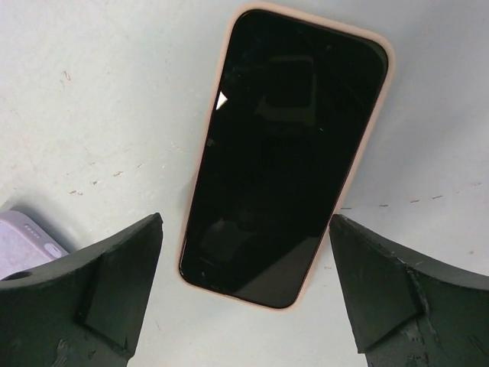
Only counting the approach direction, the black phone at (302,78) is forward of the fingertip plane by 5 cm.
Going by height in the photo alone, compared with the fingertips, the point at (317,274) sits lower.
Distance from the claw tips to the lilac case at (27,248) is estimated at 14 cm.
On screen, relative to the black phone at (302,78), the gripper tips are lower.
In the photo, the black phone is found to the right of the gripper.
